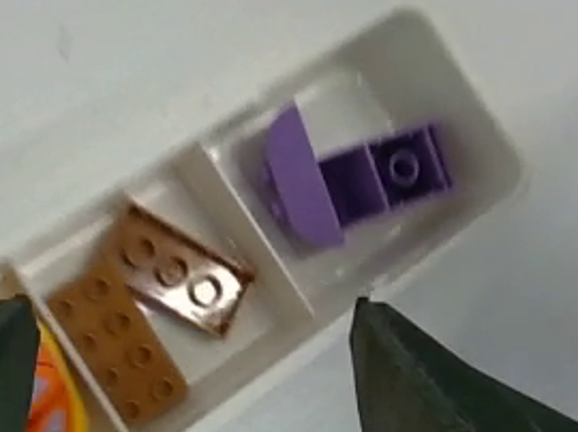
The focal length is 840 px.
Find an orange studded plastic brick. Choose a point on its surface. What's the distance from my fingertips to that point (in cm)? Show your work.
Where the fingertips would meet: at (190, 319), depth ≈ 14.9 cm
Orange studded plastic brick: at (174, 276), depth ≈ 35.3 cm
Forward = object depth - fingertip depth = 35.3 - 14.9 = 20.4 cm
Right of the fingertips ≈ -1.6 cm
Down from the fingertips ≈ 0.8 cm
Straight-line distance = sqrt(forward^2 + right^2 + down^2) = sqrt(20.4^2 + (-1.6)^2 + 0.8^2) = 20.5 cm
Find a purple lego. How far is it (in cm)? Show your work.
Position in the image: (317, 197)
Edges: (264, 170), (435, 194)
Span in pixels = sqrt((435 - 264)^2 + (194 - 170)^2) = 173 px
Real span ≈ 7.5 cm
Distance = focal length * real span / span in pixels = 840 * 7.5 / 173 = 36.4 cm
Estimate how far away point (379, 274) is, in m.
0.37
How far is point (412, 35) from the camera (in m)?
0.36
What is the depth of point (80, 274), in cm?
34.6
